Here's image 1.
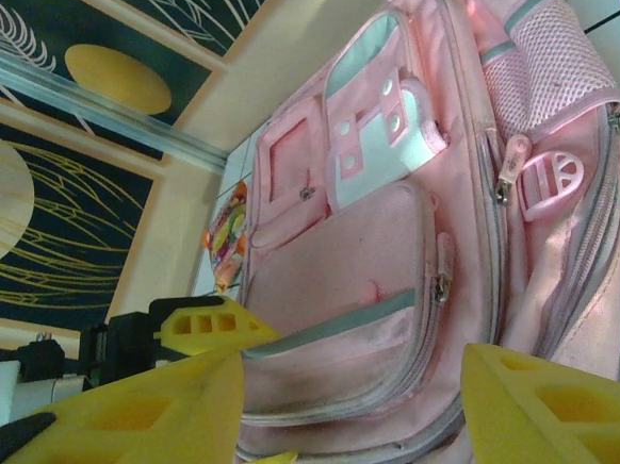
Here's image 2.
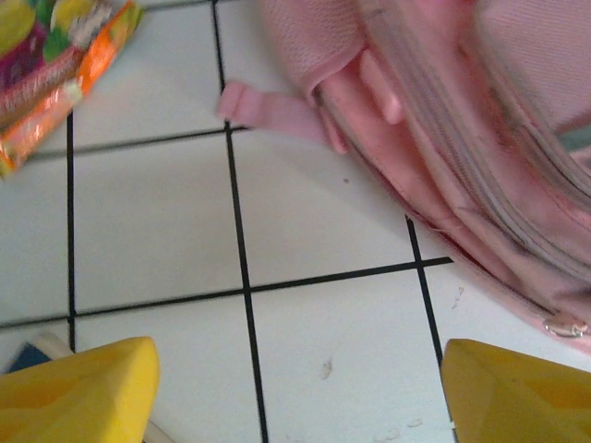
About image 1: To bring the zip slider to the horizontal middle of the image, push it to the left.
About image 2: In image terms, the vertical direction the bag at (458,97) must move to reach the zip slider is down.
